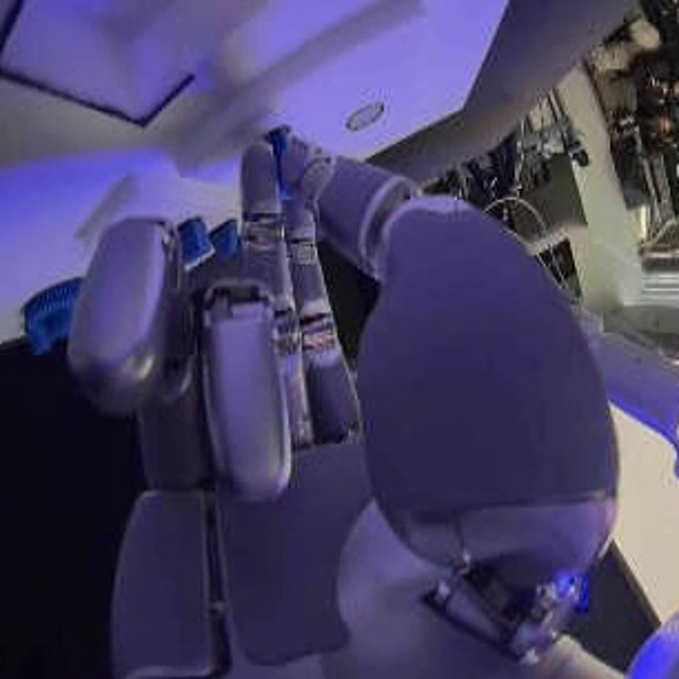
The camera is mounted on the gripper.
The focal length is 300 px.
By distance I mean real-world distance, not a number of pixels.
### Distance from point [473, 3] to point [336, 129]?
8.7 centimeters

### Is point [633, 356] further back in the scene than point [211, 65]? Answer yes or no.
yes

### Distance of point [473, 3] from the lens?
8.1 centimeters

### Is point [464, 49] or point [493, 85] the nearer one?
point [464, 49]

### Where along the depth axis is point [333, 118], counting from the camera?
13.0 centimeters

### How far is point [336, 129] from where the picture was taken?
14.3 centimeters

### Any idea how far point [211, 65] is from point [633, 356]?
57.1 centimeters

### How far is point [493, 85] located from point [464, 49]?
9.9 centimeters

